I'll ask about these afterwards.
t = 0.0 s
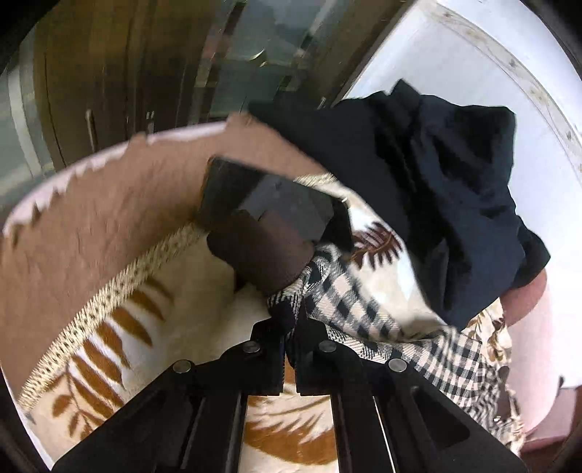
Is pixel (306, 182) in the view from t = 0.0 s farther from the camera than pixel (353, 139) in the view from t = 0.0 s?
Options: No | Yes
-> No
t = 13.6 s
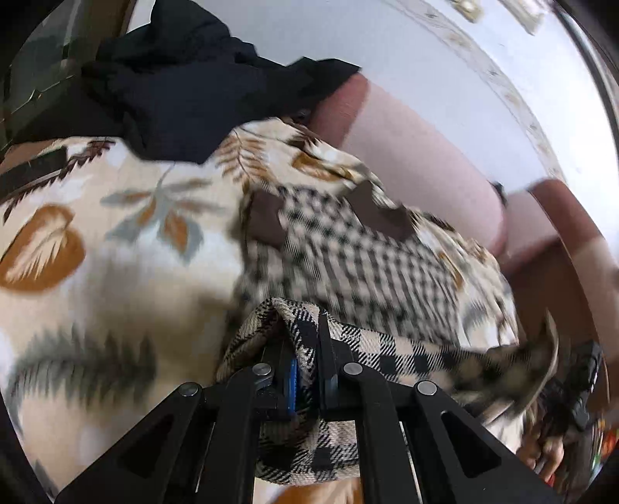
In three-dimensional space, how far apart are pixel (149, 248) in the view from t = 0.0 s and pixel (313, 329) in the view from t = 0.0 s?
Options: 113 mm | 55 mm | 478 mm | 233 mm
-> 113 mm
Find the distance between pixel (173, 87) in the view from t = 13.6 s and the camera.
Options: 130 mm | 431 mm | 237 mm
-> 237 mm
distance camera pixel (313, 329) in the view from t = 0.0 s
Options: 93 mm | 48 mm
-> 93 mm
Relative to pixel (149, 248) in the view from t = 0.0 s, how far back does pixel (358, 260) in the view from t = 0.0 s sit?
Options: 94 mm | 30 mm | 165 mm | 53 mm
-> 94 mm
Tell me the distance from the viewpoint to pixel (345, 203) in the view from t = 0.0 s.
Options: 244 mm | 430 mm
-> 244 mm
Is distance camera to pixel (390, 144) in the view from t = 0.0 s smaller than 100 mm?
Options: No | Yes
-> No
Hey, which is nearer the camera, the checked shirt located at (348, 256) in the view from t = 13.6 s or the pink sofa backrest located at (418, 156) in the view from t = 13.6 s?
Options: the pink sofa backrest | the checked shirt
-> the checked shirt
